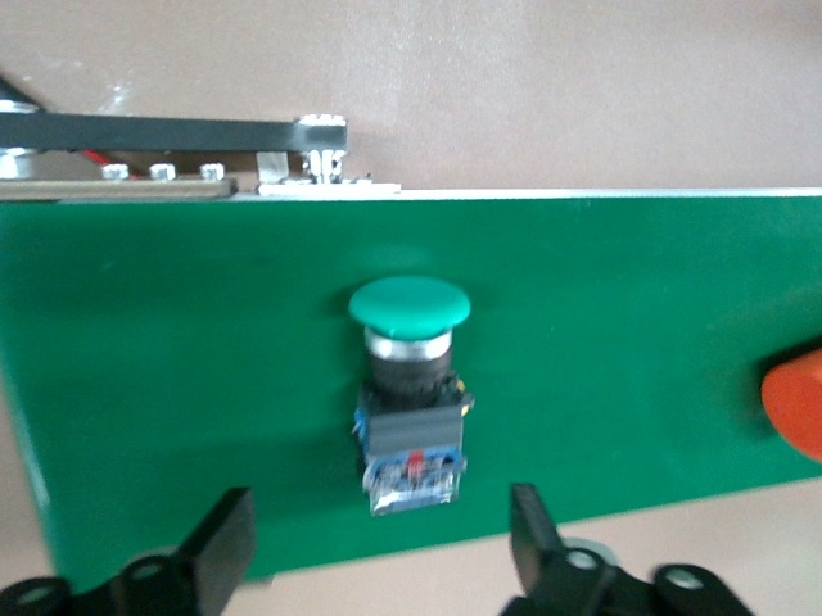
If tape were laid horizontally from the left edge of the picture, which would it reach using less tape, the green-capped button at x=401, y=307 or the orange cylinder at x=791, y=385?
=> the green-capped button
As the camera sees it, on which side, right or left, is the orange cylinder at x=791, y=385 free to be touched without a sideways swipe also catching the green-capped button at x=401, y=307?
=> right
